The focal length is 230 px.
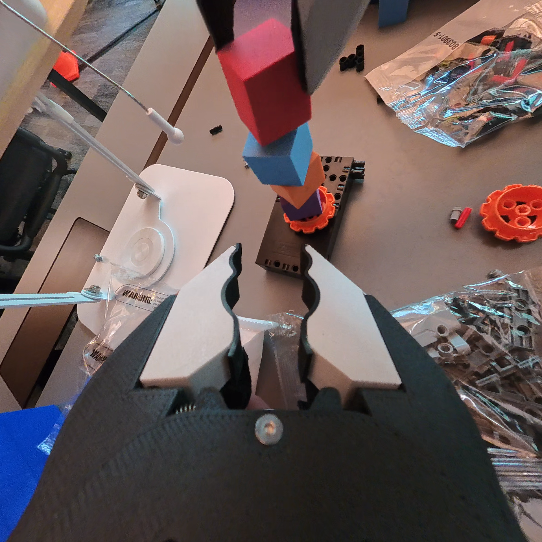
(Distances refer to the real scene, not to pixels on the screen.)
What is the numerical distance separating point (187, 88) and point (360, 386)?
1.372 feet

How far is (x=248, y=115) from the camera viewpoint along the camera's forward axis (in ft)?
0.290

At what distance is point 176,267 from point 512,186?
0.950 feet

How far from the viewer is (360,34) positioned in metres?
0.237

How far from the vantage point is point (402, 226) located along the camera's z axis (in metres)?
0.181

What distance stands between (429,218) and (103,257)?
0.365m

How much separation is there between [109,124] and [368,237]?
1.488ft

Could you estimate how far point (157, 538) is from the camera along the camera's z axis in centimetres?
3.6

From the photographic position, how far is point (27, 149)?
902 millimetres

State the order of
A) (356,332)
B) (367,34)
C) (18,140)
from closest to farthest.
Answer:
1. (356,332)
2. (367,34)
3. (18,140)

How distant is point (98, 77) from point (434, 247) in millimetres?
3017

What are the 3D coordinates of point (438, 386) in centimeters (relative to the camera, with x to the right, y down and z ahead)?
(4.5, 3.1, 6.1)

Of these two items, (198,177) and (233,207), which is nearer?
(233,207)

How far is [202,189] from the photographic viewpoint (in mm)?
264

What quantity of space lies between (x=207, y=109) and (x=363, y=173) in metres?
0.233

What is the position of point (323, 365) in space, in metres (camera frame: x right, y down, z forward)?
(0.015, 0.028, 0.067)

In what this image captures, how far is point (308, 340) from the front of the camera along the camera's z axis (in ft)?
0.241

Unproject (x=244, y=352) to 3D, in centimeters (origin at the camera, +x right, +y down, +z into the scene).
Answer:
(-2.1, 6.3, 17.6)

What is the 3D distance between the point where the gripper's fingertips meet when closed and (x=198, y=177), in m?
0.176

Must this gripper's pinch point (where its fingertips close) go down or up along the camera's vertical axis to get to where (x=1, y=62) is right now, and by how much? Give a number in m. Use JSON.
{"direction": "up", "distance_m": 0.085}

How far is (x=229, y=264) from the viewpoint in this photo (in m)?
0.112

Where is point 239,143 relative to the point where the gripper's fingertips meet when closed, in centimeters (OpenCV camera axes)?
(-3.7, -13.3, 11.3)

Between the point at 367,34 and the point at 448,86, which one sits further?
the point at 367,34

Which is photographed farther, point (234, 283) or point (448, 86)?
point (448, 86)

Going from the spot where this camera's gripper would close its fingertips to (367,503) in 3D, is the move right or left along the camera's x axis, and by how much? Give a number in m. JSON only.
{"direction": "right", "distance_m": 0.017}

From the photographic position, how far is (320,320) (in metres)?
0.081

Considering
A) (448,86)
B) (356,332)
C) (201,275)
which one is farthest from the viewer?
(448,86)
